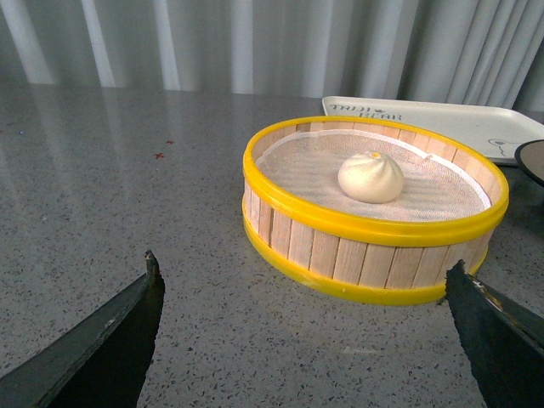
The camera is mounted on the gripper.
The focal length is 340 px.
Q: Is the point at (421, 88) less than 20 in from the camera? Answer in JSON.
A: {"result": false}
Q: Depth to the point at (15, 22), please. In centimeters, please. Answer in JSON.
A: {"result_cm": 64.8}
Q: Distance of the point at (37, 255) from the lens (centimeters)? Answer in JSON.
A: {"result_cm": 26.3}
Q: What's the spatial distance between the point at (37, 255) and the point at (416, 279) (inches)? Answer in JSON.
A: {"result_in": 11.1}
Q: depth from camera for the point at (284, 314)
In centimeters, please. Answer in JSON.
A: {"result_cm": 22.4}
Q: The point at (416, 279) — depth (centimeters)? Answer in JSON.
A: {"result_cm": 22.3}
